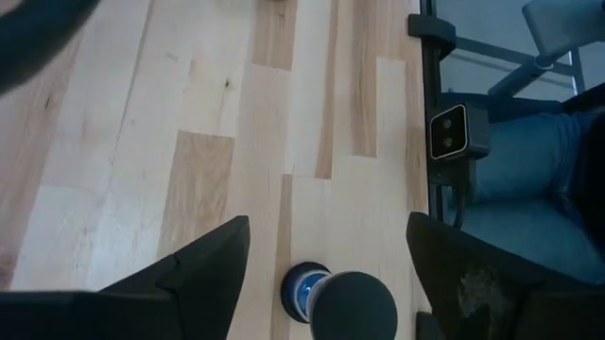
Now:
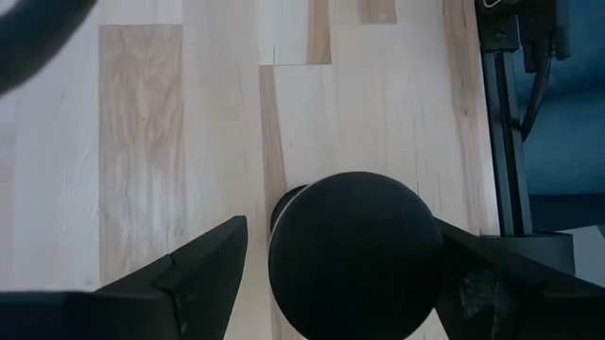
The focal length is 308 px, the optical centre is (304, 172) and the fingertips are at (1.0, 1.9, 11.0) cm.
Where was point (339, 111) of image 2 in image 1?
[332, 213]
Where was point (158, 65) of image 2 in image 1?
[214, 164]
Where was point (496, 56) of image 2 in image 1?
[437, 186]
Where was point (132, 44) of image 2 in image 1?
[199, 147]
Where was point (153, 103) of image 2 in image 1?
[206, 190]
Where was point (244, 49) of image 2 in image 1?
[274, 161]
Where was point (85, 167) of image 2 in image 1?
[150, 229]
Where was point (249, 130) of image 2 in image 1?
[270, 218]
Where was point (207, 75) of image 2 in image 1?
[247, 175]
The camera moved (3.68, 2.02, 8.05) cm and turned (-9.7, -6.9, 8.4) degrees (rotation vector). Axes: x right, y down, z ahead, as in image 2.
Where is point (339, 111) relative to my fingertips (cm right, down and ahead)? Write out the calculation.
Same point in image 1: (332, 213)
Lens distortion: small
Without the rotation = (332, 213) rotated by (9.7, 6.9, -8.4) degrees = (372, 154)
Parallax in y = 154 - 111 = 43 px
Pixels from centre = 154 - 172 = -18 px
Depth = (focal length * move down - pixels from centre * move ahead) / parallax = (308 * 2.02 - (-18) * 8.05) / 43 = (622.16 - (-144.9)) / 43 = 767.06 / 43 = 17.8 cm
Right of the camera = (x - centre x) * depth / focal length = (339 - 304) * 17.8 / 308 = 2.0 cm
Down from the camera = (y - centre y) * depth / focal length = (111 - 172) * 17.8 / 308 = -3.5 cm
From the fingertips = (right, down, depth) - fingertips = (2.0, -3.5, 17.8) - (1.0, 1.9, 11.0) = (1.0, -5.4, 6.8) cm
Between the fingers? no
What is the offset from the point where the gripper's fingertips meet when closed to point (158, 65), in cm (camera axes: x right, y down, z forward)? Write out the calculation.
Same point in image 1: (214, 164)
Lens distortion: small
Without the rotation = (214, 164) rotated by (9.7, 6.9, -8.4) degrees = (248, 123)
Parallax in x = 248 - 158 = 90 px
Pixels from centre = 248 - 304 = -56 px
Depth = (focal length * move right - pixels from centre * move ahead) / parallax = (308 * 3.68 - (-56) * 8.05) / 90 = (1133.44 - (-450.8)) / 90 = 1584.24 / 90 = 17.6 cm
Right of the camera ≈ -8.5 cm
Down from the camera ≈ -6.2 cm
From the fingertips = (right, down, depth) - fingertips = (-8.5, -6.2, 17.6) - (1.0, 1.9, 11.0) = (-9.5, -8.1, 6.6) cm
Between the fingers? no
